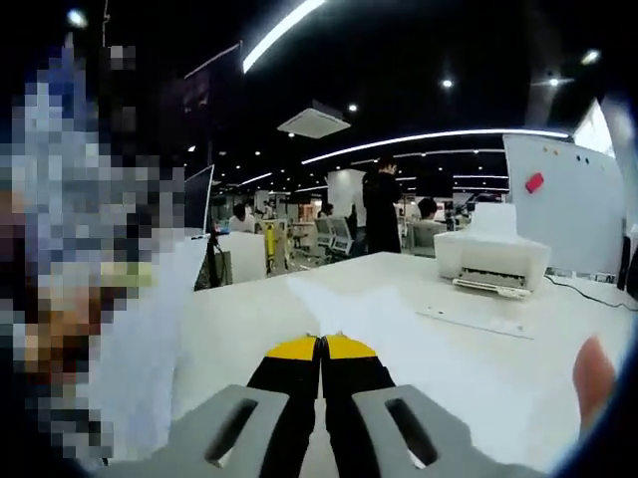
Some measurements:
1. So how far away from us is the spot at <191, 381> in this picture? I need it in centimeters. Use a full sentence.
The distance between the lens and the spot at <191, 381> is 19.1 centimeters.
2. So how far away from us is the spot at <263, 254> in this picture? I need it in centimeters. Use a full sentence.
The distance between the lens and the spot at <263, 254> is 209.6 centimeters.
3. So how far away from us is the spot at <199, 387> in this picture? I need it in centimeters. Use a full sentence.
The distance between the lens and the spot at <199, 387> is 18.4 centimeters.
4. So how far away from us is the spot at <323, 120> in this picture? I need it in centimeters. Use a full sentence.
The distance between the lens and the spot at <323, 120> is 294.6 centimeters.
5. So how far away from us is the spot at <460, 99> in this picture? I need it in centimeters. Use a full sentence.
The distance between the lens and the spot at <460, 99> is 212.5 centimeters.
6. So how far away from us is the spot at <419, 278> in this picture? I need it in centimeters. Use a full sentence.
The distance between the lens and the spot at <419, 278> is 63.9 centimeters.
